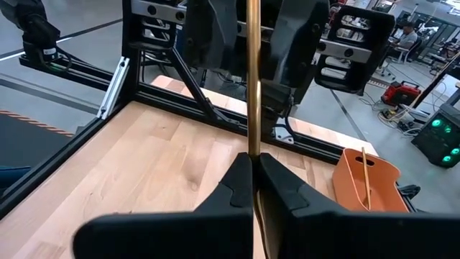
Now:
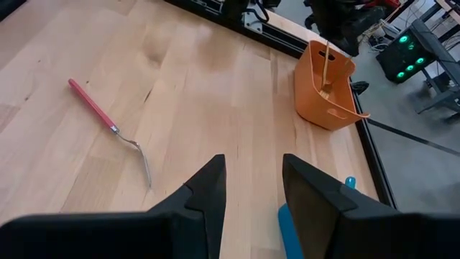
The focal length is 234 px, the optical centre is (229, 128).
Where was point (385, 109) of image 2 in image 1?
[443, 199]
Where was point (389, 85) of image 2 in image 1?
[438, 171]
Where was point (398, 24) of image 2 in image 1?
[425, 108]
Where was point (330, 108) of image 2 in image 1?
hidden
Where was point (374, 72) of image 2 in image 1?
[415, 157]
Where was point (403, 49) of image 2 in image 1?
[440, 132]
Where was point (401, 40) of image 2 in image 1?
[434, 124]
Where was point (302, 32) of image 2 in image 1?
[333, 136]
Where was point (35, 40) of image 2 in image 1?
[91, 173]
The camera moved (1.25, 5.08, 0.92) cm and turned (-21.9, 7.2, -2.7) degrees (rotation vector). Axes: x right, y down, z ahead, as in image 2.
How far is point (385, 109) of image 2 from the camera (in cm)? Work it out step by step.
Same point in image 1: (443, 199)
Lens distortion: small
Corrected for the turn = (443, 199) rotated by (21.9, -7.2, 2.7) degrees = (386, 113)
Parallax in y = 113 − 109 = 4 px, too small to triangulate
Estimated depth ≈ 259.1 cm
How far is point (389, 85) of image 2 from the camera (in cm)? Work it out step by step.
Same point in image 1: (438, 171)
Lens distortion: small
Corrected for the turn = (438, 171) rotated by (21.9, -7.2, 2.7) degrees = (390, 89)
Parallax in y = 89 − 85 = 4 px, too small to triangulate
Estimated depth ≈ 298.5 cm
